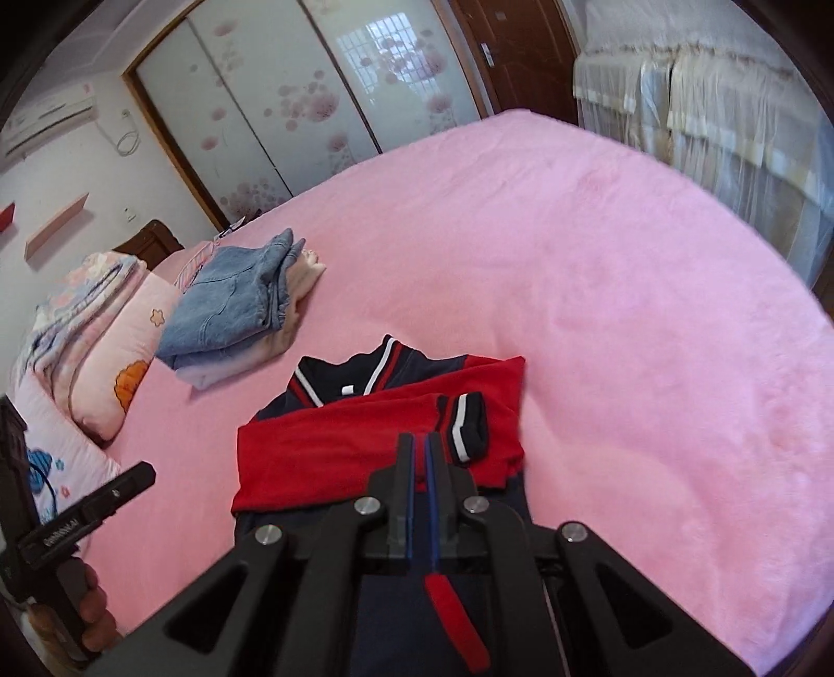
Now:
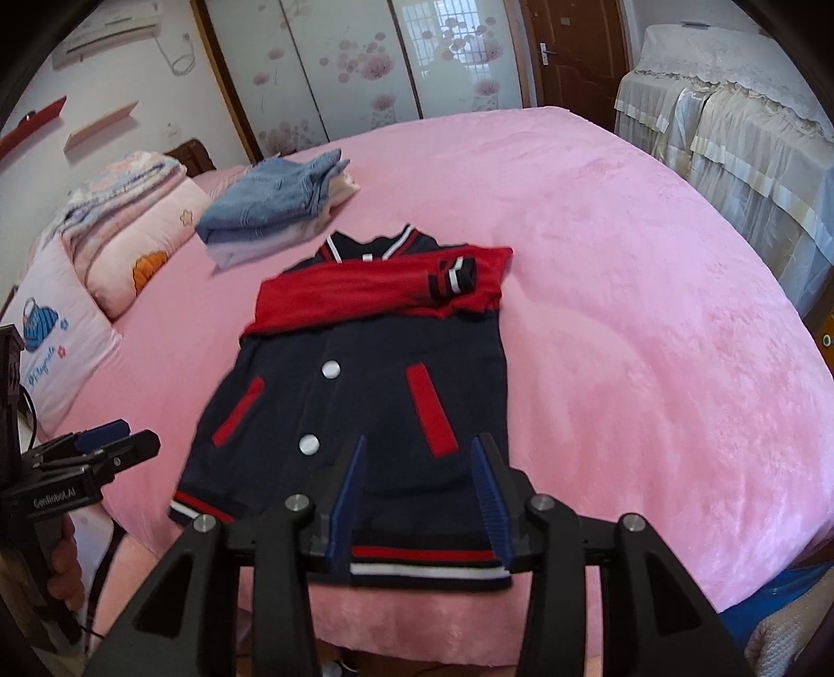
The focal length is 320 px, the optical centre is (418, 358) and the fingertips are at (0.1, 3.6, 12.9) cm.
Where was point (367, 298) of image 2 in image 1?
[358, 471]
